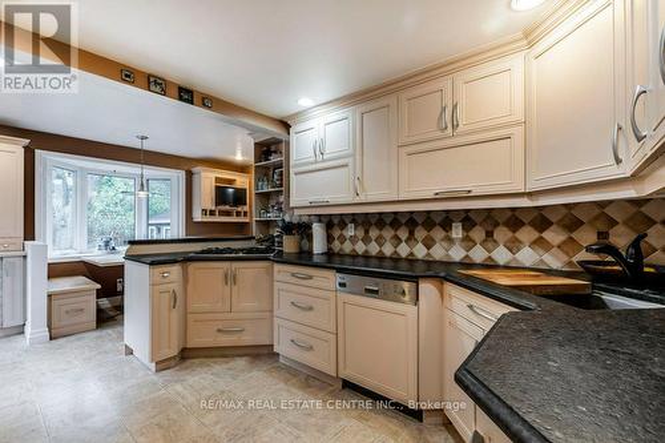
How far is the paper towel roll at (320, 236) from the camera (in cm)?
283.2
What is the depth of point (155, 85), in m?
2.128
